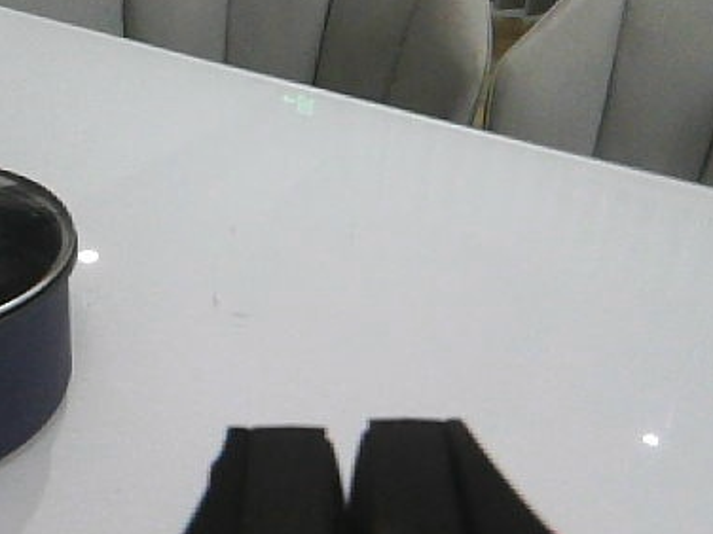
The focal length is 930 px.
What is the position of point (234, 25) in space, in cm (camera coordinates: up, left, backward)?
(31.3, 15.8, -119.3)

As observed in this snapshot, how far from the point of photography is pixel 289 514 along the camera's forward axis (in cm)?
9.5

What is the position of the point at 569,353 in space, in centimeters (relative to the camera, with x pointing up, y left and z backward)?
(-5.2, -13.0, -57.2)

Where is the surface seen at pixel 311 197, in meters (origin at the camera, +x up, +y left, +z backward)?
(0.054, 0.034, -0.714)

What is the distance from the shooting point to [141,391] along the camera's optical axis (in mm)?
497

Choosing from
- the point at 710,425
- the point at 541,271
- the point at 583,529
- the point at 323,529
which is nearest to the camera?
the point at 323,529

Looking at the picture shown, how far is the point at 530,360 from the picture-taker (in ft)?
1.83

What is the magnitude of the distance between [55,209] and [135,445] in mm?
130

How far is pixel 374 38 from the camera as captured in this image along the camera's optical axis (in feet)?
3.75

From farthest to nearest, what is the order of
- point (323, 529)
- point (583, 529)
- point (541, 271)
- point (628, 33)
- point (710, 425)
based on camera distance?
1. point (628, 33)
2. point (541, 271)
3. point (710, 425)
4. point (583, 529)
5. point (323, 529)

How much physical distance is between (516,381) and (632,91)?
61.1 centimetres

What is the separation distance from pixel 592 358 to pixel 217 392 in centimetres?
22.8

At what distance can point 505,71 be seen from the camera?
3.334 ft

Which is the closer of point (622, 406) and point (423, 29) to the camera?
point (622, 406)

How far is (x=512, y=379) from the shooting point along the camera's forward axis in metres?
0.54

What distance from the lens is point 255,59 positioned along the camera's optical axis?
1.21 m

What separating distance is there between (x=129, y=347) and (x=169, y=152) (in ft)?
0.89

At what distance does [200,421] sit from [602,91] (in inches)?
28.59

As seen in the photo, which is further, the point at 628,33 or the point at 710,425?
the point at 628,33

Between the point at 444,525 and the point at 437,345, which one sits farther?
the point at 437,345

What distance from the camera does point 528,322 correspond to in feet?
1.95

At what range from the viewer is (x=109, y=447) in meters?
0.46

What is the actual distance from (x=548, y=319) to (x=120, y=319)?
26.9 centimetres
